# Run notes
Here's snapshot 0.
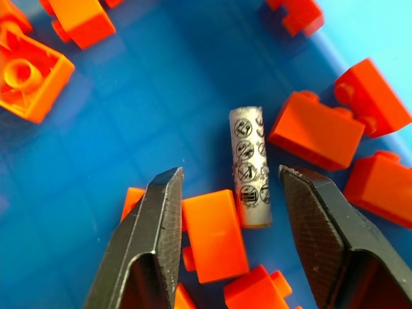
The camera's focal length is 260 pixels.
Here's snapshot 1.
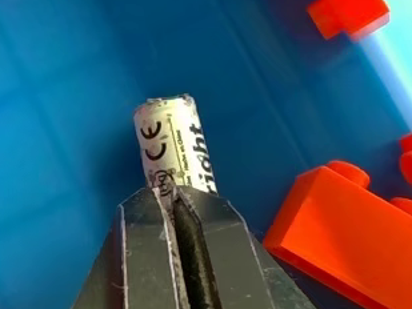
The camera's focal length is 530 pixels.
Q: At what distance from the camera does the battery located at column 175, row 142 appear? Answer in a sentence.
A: The battery located at column 175, row 142 sits about 109 mm away.
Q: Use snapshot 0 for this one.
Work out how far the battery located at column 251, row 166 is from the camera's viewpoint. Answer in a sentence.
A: It's roughly 103 mm from the lens.
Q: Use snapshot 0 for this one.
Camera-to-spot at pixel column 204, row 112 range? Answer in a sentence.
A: I'd estimate 116 mm.
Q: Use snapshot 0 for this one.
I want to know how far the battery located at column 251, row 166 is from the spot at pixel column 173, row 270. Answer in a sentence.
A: The distance is about 49 mm.
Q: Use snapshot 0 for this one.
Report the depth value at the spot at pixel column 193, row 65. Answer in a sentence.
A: The camera is 120 mm from the spot at pixel column 193, row 65.
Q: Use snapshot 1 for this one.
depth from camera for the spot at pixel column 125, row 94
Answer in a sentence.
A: The depth is 123 mm.
